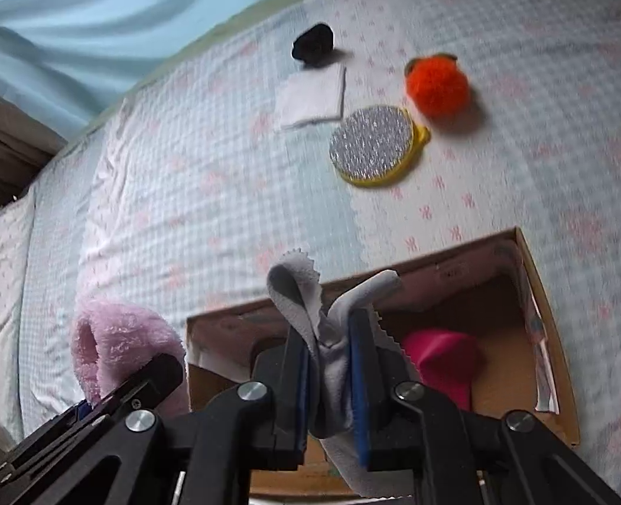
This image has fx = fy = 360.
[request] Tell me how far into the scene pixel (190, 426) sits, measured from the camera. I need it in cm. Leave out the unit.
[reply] 7.3
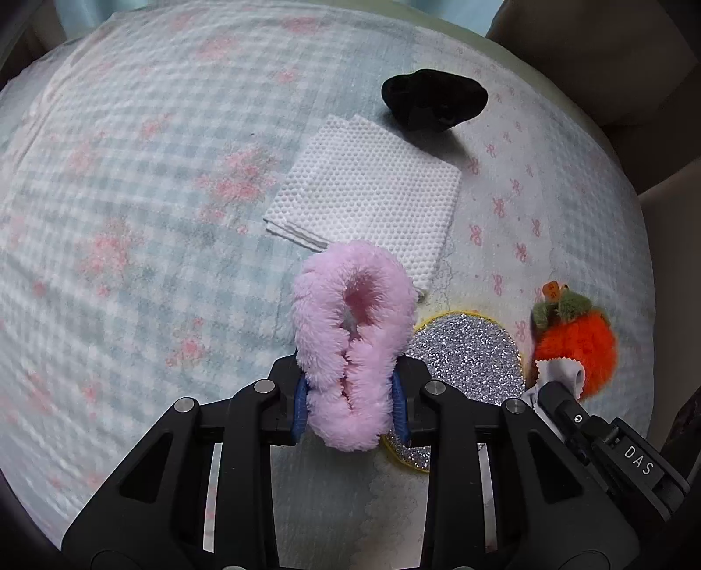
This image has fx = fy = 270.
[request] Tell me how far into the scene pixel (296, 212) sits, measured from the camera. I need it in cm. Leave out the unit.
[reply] 15.5
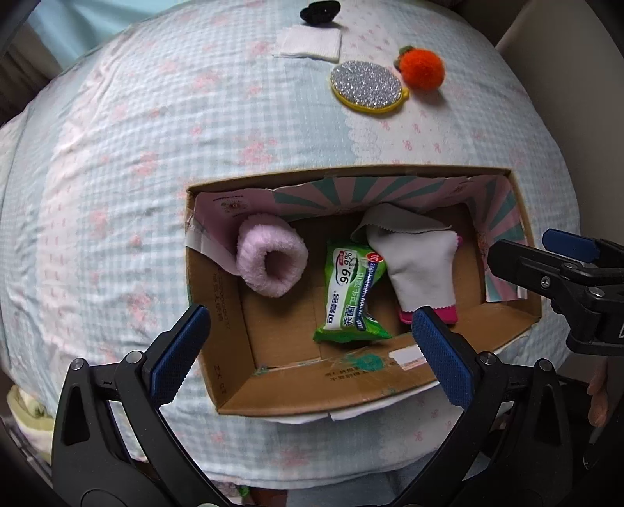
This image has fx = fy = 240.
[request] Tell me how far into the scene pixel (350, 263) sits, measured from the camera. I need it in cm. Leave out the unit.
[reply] 22.2
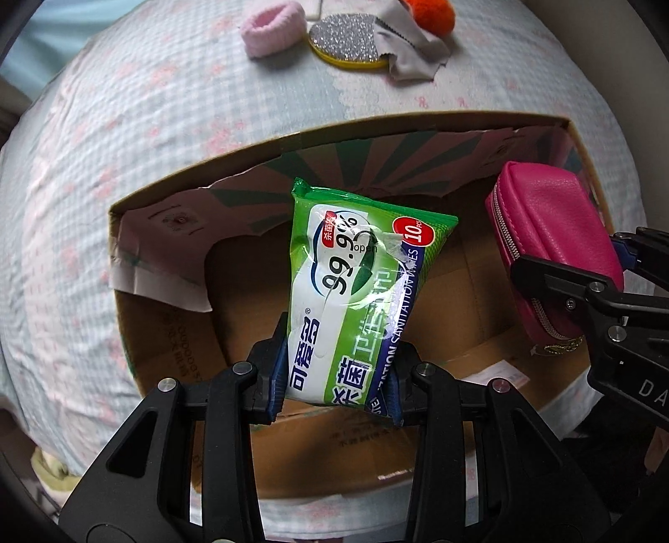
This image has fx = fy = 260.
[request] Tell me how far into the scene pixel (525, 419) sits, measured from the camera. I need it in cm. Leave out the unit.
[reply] 4.7
